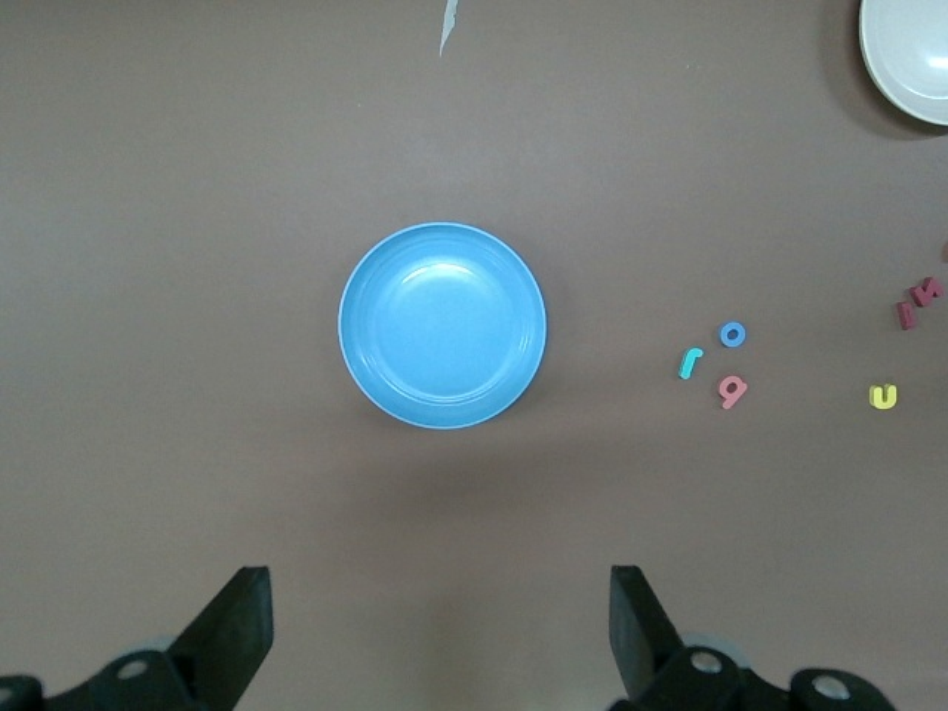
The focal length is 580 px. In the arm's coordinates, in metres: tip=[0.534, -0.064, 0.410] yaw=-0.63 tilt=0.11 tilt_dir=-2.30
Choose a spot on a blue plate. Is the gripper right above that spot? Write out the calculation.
Blue plate: at (442, 314)
Spot straight below the gripper: (472, 342)
Offset right in the picture ~ -0.030 m
Offset up in the picture ~ 0.028 m
Picture right, in the arm's axes = (cos(yaw), sin(yaw)) = (cos(-0.63), sin(-0.63)) = (0.808, -0.589)
Picture up, in the arm's axes = (-sin(yaw), cos(yaw)) = (0.589, 0.808)
Move = offset right * picture right + offset up * picture up = -0.030 * (0.808, -0.589) + 0.028 * (0.589, 0.808) = (-0.008, 0.040) m
New position = tip + move = (0.534, -0.064) + (-0.008, 0.040) = (0.526, -0.024) m
Distance to move = sqrt((-0.008)**2 + 0.040**2) = 0.041 m
Lined up (within 0.02 m)? 0.041 >= 0.02, so no
